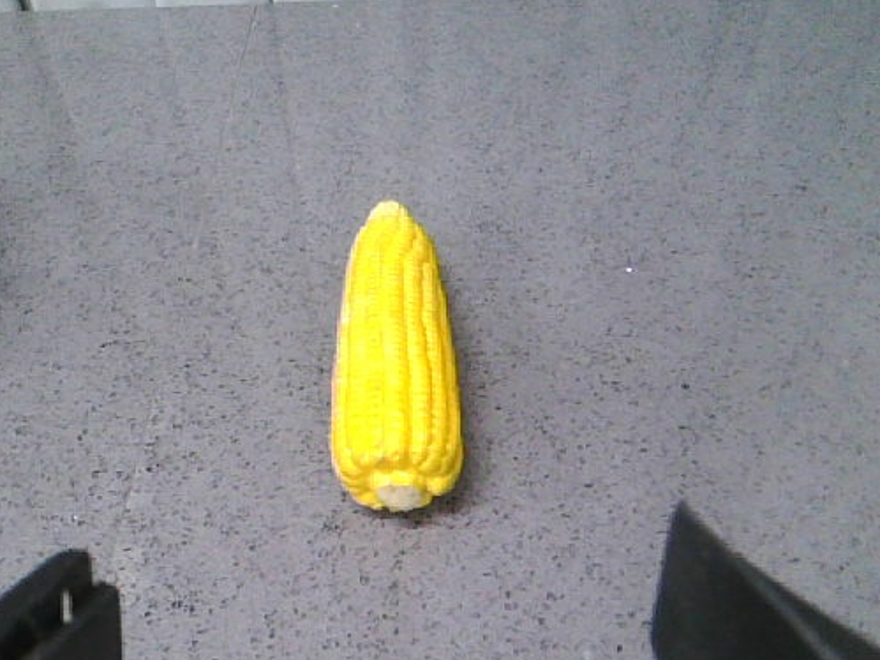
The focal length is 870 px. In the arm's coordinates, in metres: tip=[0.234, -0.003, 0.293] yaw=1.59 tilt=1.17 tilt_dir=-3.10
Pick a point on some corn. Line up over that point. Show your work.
Corn: pixel (395, 397)
Going straight down, the gripper lands: below the picture
Gap right in the picture ≈ 0.000 m
Gap up in the picture ≈ 0.167 m
Picture right, in the arm's axes = (cos(yaw), sin(yaw)) = (cos(1.59), sin(1.59)) = (-0.019, 1.000)
Picture up, in the arm's axes = (-sin(yaw), cos(yaw)) = (-1.000, -0.019)
Move = gap right · picture right + gap up · picture up = 0.000 · (-0.019, 1.000) + 0.167 · (-1.000, -0.019) = (-0.167, -0.003) m
New position = tip + move = (0.234, -0.003) + (-0.167, -0.003) = (0.067, -0.006) m
Length of the move = √((-0.167)² + (-0.003)²) = 0.167 m
Already lined up (within 0.02 m)? 0.167 ≥ 0.02, so no
